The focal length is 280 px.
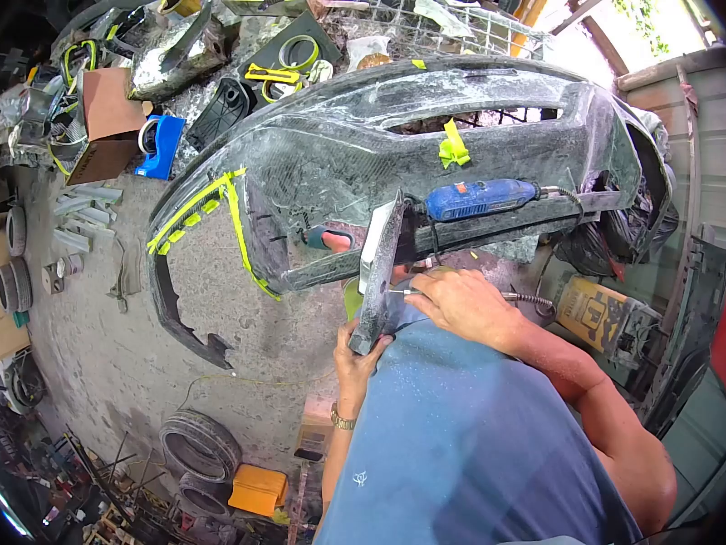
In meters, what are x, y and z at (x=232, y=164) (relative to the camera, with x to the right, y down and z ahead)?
(-0.217, -0.180, 0.403)

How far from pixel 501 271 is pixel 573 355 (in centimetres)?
122.1

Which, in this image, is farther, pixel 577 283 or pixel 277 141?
pixel 577 283

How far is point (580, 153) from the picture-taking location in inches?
14.43

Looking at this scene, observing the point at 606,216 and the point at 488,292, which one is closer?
the point at 488,292

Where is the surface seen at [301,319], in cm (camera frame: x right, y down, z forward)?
(-32.7, 24.9, 145.4)

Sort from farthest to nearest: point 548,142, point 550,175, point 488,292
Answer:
1. point 550,175
2. point 548,142
3. point 488,292

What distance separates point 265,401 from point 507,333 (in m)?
1.744

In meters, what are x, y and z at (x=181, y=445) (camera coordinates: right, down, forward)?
(-1.593, 1.530, 1.707)

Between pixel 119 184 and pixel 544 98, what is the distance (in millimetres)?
2269

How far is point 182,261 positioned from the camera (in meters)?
1.406

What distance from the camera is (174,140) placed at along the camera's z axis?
50.8 cm

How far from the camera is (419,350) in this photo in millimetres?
356

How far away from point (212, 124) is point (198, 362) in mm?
1650

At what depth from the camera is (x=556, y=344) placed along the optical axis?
0.278 meters

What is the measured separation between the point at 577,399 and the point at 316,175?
0.513 m

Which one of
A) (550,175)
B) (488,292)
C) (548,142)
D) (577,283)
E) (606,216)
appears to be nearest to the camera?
(488,292)

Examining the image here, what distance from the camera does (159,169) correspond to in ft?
1.642

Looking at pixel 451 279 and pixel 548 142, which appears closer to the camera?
pixel 451 279

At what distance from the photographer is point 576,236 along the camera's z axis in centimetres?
112.6

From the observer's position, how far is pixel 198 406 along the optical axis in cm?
166.9

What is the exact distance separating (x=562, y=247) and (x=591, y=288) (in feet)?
0.956

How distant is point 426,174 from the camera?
0.380 m
